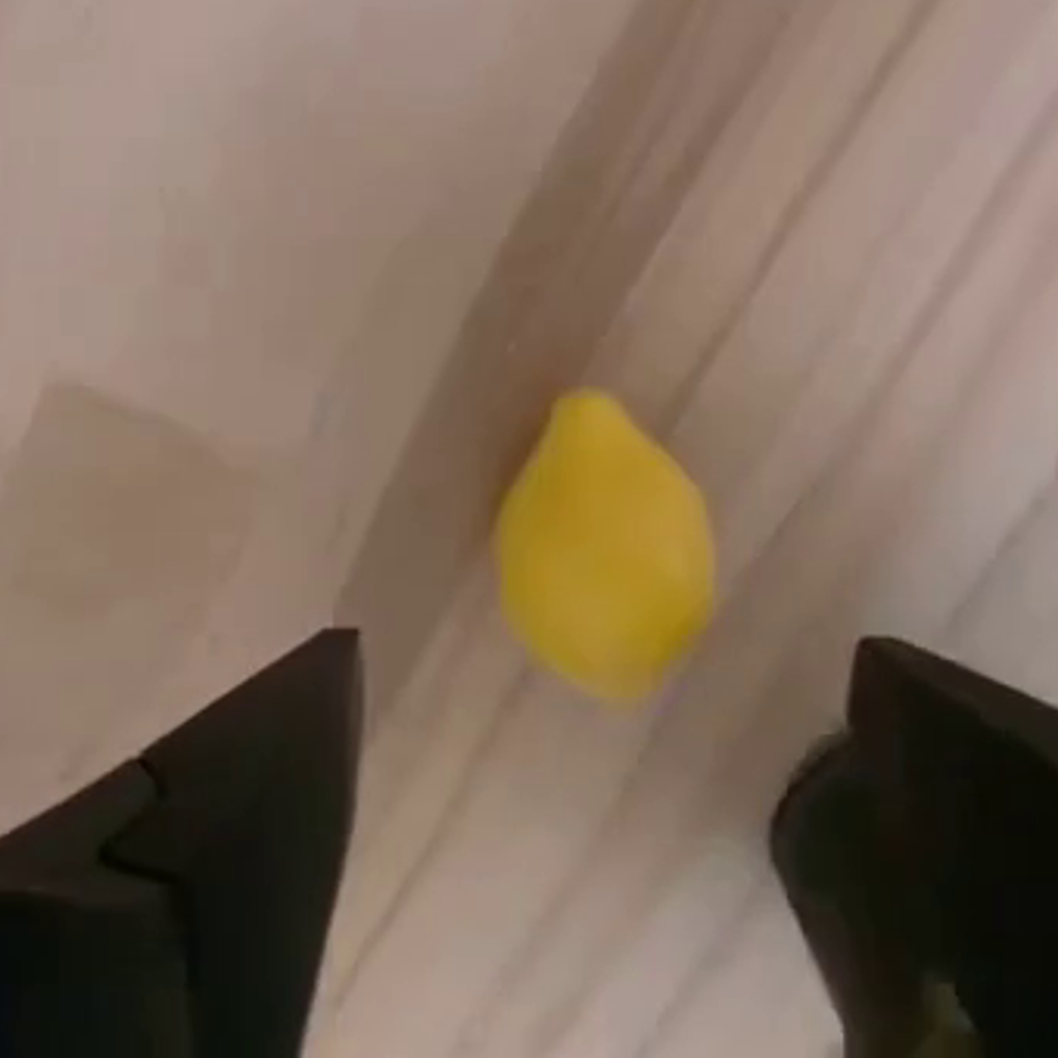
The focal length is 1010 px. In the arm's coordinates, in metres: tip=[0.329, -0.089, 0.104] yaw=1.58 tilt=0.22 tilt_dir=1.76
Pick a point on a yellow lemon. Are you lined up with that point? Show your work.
Yellow lemon: pixel (602, 530)
Spot straight below the gripper: (439, 430)
Error right in the image: about 0.026 m
Error up in the image: about -0.013 m
Image right, in the arm's axes = (cos(yaw), sin(yaw)) = (cos(1.58), sin(1.58)) = (-0.009, 1.000)
Image up, in the arm's axes = (-sin(yaw), cos(yaw)) = (-1.000, -0.009)
Move = error right * image right + error up * image up = 0.026 * (-0.009, 1.000) + (-0.013) * (-1.000, -0.009) = (0.013, 0.026) m
Goal = tip + move = (0.329, -0.089) + (0.013, 0.026) = (0.342, -0.063) m
Distance to move = sqrt(0.013^2 + 0.026^2) = 0.029 m
Lined up (within 0.02 m)? 0.029 >= 0.02, so no
